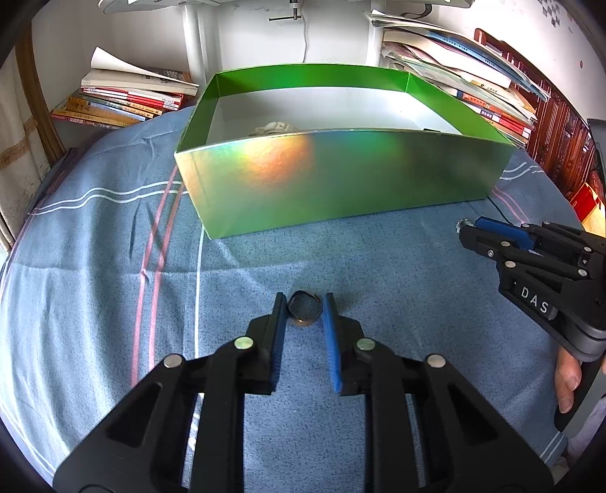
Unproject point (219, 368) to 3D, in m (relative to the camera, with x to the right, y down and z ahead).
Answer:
(-0.026, 0.039, 0.060)

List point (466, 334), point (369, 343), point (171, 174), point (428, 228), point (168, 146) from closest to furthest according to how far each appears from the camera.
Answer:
1. point (369, 343)
2. point (466, 334)
3. point (428, 228)
4. point (171, 174)
5. point (168, 146)

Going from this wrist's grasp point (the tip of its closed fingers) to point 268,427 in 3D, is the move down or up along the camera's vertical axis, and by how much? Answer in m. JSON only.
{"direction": "down", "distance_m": 0.059}

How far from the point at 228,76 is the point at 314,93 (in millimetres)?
114

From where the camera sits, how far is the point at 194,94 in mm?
310

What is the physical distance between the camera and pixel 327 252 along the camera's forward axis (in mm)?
153

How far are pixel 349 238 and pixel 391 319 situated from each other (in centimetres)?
6.2

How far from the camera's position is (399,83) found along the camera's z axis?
263 millimetres

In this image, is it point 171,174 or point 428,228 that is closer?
point 428,228

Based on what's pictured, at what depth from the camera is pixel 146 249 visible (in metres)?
0.151

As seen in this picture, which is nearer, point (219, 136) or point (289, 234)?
point (289, 234)

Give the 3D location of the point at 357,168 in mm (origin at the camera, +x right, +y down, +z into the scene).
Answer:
(33, -43, 132)

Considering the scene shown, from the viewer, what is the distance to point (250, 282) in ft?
0.457

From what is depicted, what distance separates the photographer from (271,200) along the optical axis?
13.9 cm

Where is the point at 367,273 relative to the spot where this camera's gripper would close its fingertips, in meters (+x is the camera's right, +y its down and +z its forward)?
(0.041, -0.014, 0.013)

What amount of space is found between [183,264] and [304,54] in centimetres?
48.7

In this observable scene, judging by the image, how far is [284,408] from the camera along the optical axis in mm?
95

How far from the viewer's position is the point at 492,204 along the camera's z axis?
0.189m

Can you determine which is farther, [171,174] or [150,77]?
[150,77]

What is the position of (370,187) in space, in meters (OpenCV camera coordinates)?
(0.045, -0.036, 0.148)

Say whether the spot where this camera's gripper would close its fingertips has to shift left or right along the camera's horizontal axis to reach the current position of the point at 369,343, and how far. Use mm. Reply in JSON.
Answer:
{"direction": "right", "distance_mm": 24}

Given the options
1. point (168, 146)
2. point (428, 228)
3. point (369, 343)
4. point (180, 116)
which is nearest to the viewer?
point (369, 343)

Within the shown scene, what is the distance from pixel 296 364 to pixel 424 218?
148 mm

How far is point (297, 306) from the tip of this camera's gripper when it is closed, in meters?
0.004

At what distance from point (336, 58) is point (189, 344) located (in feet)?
1.844

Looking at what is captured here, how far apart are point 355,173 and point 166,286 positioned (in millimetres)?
141

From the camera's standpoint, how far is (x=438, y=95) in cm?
21.5
